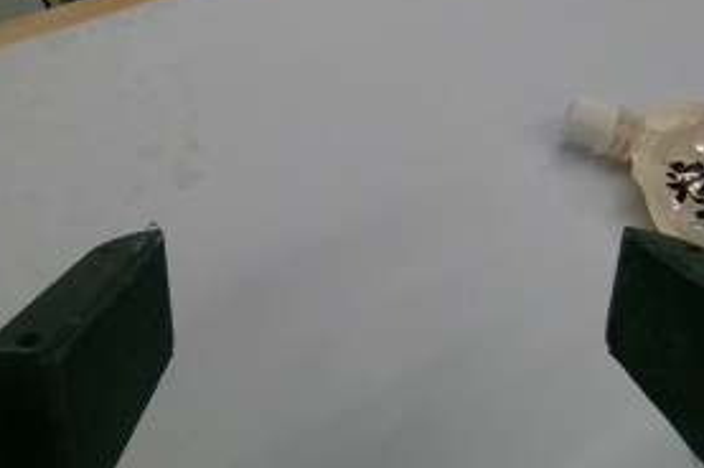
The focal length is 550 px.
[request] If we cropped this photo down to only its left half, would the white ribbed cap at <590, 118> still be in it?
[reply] no
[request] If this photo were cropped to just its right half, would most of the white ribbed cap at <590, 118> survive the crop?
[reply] yes
